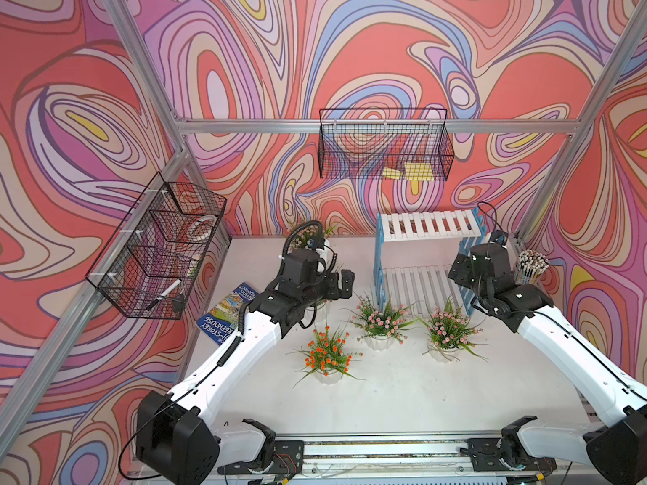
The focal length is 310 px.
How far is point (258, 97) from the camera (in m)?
0.874
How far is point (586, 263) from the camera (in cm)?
91.1
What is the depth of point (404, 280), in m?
1.073
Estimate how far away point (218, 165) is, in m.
1.022
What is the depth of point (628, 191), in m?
0.766
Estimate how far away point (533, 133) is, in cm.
96.3
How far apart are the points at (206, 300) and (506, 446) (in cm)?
99.2
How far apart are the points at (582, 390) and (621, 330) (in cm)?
47.2
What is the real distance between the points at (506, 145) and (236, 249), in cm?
105.1
